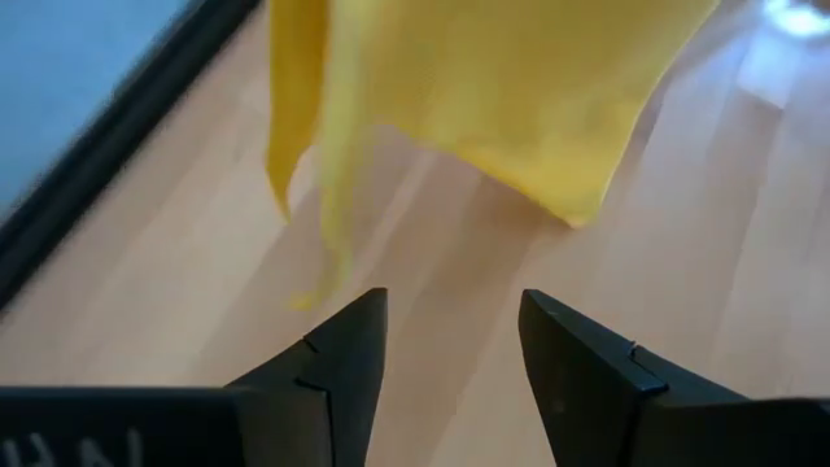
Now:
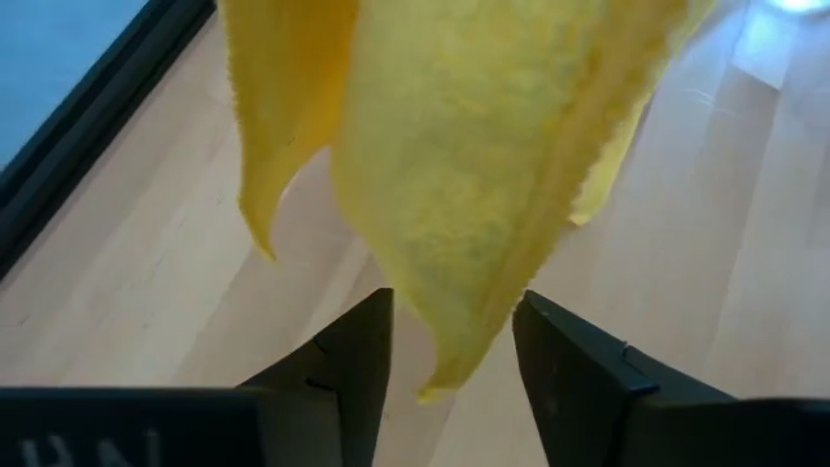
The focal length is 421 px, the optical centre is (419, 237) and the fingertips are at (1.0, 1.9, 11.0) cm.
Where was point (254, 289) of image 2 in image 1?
[271, 285]
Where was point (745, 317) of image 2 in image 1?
[744, 324]
